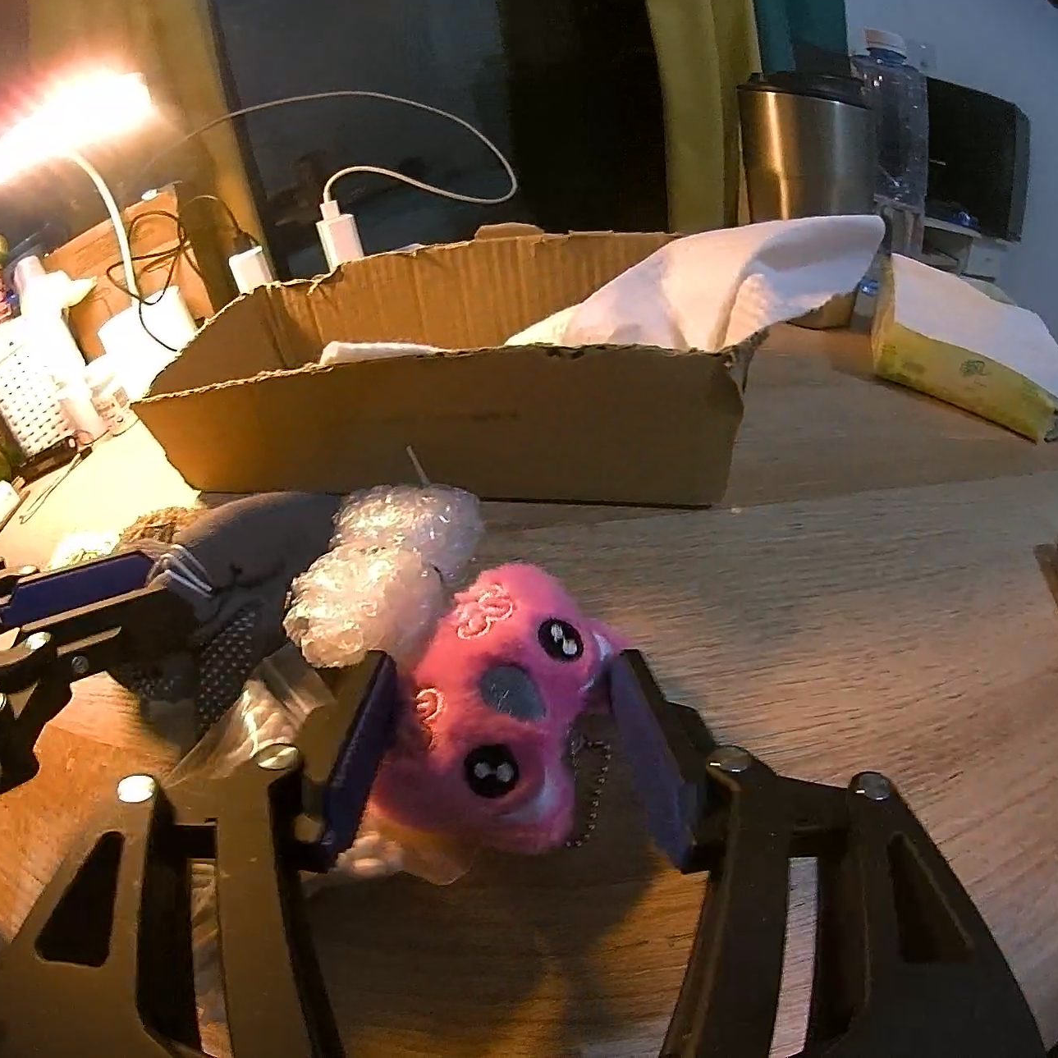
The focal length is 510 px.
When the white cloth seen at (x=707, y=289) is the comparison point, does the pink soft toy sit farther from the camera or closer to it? Closer.
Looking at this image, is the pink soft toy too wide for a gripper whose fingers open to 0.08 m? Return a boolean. False
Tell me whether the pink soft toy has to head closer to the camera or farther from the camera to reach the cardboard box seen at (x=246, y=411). Farther.
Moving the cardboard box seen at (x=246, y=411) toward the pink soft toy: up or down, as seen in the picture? Down.
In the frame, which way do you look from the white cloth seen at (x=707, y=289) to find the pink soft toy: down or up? Down.
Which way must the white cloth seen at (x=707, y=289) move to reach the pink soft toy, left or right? Left.
